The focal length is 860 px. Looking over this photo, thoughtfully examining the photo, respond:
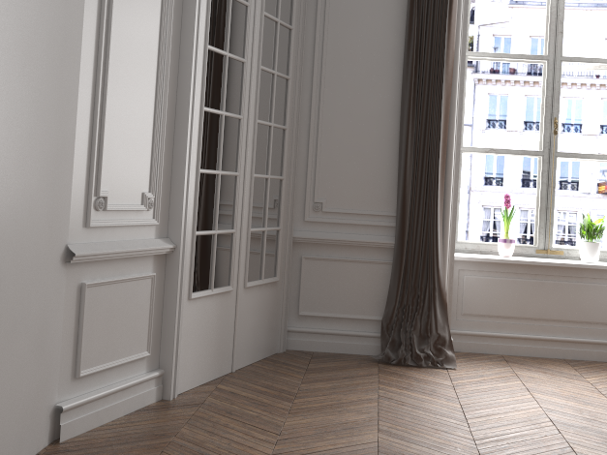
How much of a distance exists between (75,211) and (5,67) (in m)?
0.90

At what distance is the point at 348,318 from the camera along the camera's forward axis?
593 centimetres

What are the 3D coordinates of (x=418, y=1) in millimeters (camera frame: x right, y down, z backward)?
(790, -1551, -5754)

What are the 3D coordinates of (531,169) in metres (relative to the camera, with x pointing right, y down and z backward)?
(2.49, -0.63, -9.26)

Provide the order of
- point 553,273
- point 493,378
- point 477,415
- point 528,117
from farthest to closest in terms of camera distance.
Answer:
point 528,117, point 553,273, point 493,378, point 477,415

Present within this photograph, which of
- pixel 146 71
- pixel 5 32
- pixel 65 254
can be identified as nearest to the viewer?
pixel 5 32

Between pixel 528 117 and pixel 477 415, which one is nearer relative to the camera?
pixel 477 415

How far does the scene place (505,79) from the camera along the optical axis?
926 centimetres

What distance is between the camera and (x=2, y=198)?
9.81ft

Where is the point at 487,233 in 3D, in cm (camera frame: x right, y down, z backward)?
(202, 7, -934)

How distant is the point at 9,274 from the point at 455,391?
2.79 meters

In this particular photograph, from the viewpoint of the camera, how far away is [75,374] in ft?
12.4

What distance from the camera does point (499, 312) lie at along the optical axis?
619cm

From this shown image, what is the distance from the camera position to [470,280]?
6203 millimetres

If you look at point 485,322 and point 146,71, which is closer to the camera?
point 146,71

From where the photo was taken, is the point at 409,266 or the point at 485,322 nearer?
the point at 409,266

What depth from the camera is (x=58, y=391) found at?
3.69 meters

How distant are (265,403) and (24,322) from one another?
1573 mm

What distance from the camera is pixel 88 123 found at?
12.2 feet

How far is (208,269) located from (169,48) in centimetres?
125

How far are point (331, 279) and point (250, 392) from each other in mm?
1434

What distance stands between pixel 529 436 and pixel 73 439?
2078mm

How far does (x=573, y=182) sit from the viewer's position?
30.2 feet
